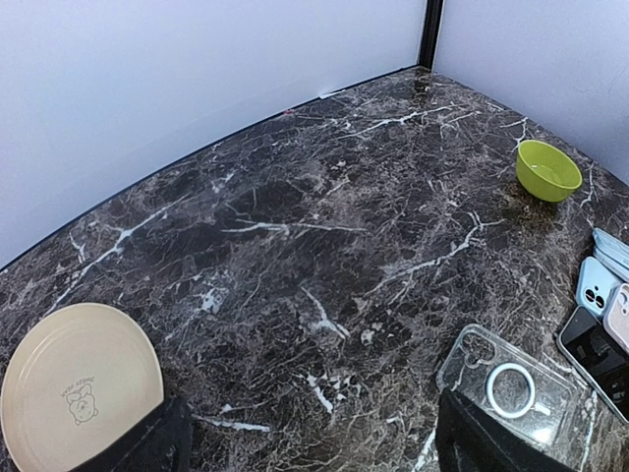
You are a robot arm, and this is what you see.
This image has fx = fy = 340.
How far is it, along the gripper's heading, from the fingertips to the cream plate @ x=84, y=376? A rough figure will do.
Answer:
12 centimeters.
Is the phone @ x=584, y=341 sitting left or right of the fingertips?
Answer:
Right.
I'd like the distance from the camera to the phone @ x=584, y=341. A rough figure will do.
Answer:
27 centimeters.
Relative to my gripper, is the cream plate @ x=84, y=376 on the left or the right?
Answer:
Left.
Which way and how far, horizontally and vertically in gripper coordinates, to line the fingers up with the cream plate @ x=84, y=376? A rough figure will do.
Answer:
Left 22 centimeters, down 15 centimeters.
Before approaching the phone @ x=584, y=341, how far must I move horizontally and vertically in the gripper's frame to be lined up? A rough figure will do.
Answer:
Right 30 centimeters, down 13 centimeters.
